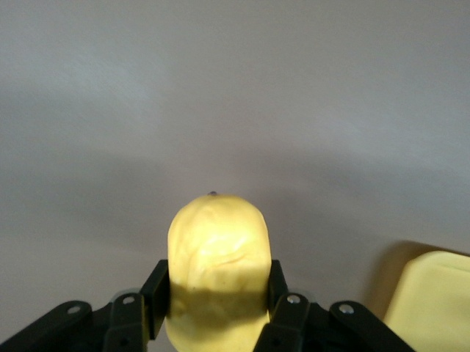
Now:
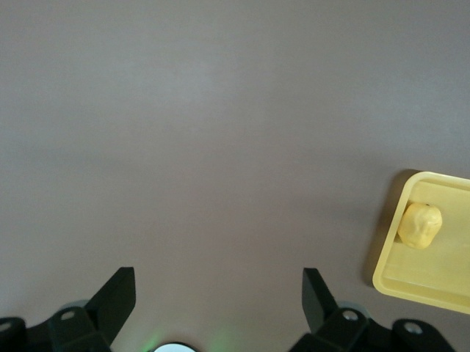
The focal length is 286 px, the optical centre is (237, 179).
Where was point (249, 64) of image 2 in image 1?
[107, 24]
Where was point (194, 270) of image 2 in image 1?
out of view
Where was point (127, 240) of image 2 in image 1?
out of view
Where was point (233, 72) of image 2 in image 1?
[74, 37]
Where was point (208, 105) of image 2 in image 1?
[24, 101]
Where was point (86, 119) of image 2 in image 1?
out of view
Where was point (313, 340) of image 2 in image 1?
on the gripper
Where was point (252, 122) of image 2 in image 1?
[115, 141]
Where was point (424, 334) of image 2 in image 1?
on the gripper
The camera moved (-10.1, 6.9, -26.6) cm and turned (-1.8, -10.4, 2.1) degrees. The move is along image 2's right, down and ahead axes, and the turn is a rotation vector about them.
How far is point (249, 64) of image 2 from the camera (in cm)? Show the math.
Match in image 1: (107, 24)
Lens distortion: small
Corrected for the turn = (107, 24) rotated by (1.8, 10.4, -2.1) degrees = (159, 26)
Shift in x = 159 - 249 = -90 px
Pixels from centre = 159 - 237 = -78 px
Depth = (focal length * move right - pixels from centre * move ahead) / shift = (286 * (-10.1) - (-78) * (-26.6)) / (-90) = (-2888.6 - 2074.8) / (-90) = -4963.4 / (-90) = 55.1 cm
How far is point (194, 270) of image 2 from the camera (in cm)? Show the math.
Match in image 1: out of view, so can't triangulate
Estimated depth ≈ 65.0 cm
